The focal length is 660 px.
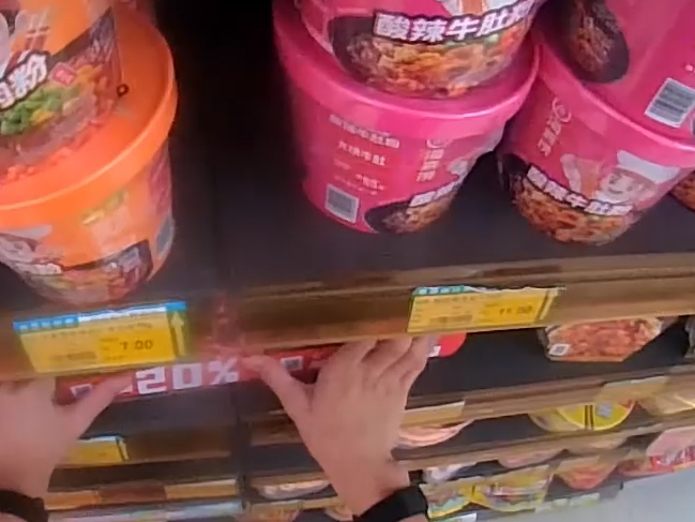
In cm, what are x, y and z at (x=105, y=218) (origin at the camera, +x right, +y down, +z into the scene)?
(-9.4, -1.9, 24.6)

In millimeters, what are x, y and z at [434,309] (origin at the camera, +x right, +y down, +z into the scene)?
(47, 25, 354)

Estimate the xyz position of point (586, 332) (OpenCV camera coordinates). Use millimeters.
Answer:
(221, 57, 574)

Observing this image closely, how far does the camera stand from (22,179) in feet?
0.698

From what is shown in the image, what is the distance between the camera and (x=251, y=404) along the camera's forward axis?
555mm

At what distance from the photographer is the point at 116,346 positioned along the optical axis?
0.326 m

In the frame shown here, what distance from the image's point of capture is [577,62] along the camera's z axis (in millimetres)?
270

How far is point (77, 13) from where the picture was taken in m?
0.177

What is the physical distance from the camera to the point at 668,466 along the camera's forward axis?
1342mm

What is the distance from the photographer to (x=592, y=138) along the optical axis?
28.6cm

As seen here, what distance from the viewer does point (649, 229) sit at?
407mm

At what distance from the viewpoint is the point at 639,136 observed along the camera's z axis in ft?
0.903
